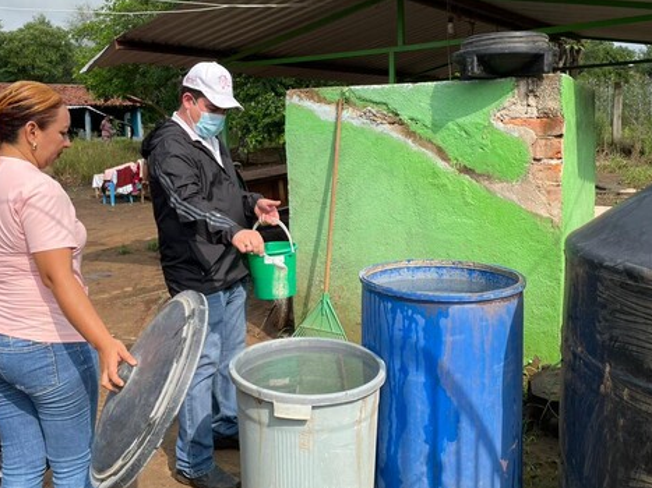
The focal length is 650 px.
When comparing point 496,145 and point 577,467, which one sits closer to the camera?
point 577,467

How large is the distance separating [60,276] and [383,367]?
1.14m

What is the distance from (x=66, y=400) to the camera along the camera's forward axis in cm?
208

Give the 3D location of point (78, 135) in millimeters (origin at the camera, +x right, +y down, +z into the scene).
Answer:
(-11156, -4884, 28918)

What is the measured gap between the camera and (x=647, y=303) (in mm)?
1678

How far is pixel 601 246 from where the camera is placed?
1.89 metres

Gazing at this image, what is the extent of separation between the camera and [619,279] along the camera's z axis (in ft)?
5.76

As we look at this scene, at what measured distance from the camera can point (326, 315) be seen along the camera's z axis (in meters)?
4.21

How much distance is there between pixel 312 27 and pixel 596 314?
5.42m

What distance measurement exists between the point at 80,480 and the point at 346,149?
271 cm

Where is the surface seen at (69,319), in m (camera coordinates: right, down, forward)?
(-0.75, 0.22, 1.89)

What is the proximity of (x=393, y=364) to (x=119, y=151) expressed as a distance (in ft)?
61.7

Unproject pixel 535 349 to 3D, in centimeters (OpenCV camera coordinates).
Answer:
(122, 61, 386)

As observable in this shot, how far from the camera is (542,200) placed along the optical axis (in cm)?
363

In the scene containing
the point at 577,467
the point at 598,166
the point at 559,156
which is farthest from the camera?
the point at 598,166

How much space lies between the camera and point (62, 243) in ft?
6.18

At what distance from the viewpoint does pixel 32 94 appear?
6.48 ft

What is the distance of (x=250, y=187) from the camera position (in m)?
9.49

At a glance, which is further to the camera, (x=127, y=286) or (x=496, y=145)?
(x=127, y=286)

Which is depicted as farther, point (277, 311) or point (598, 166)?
point (598, 166)

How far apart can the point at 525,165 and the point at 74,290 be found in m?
2.62

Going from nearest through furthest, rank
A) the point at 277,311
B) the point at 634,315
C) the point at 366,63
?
the point at 634,315 → the point at 277,311 → the point at 366,63

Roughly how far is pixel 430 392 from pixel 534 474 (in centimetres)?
121
